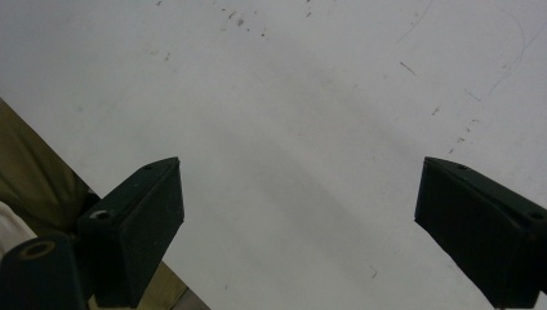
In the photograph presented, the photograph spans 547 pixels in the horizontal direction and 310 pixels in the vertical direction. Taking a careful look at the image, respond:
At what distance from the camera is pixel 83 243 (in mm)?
61

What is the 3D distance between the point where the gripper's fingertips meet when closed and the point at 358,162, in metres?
0.11

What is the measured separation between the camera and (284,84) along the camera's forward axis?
0.736ft

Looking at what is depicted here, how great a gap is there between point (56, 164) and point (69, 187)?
0.04 meters

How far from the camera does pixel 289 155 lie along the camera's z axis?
217mm

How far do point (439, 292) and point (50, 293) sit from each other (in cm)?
22.6

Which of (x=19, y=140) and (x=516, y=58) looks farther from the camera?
(x=19, y=140)

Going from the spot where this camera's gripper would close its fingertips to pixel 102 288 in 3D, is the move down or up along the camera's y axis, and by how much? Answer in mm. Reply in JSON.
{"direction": "down", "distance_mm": 25}

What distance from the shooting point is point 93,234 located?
6.0 cm

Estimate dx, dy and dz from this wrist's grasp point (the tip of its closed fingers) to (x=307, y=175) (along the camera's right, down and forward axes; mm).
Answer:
(18, 9, 101)

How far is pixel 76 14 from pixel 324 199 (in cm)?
26.9

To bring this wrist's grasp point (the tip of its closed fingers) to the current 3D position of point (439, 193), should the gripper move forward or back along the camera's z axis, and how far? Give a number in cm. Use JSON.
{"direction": "back", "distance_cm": 2.6}

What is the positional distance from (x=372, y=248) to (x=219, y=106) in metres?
0.16

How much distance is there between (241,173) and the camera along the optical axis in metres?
0.22

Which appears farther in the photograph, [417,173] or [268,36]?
[268,36]

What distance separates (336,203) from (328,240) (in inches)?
1.10

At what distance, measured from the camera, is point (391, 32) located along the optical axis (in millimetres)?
222

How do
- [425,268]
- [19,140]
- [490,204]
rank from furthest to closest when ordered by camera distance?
[19,140]
[425,268]
[490,204]

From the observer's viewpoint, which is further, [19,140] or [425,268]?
[19,140]

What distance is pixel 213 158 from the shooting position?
0.727 ft

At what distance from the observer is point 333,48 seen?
0.23 meters

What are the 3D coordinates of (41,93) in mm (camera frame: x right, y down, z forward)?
(-201, -53, 242)

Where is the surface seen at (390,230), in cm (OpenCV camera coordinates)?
(8.5, 5.5, 20.4)

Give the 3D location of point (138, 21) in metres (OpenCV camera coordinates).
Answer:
(-0.117, -0.116, 0.243)

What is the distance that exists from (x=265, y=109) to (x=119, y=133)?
0.12 metres

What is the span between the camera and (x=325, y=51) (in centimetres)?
22.5

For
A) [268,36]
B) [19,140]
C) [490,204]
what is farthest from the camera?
[19,140]
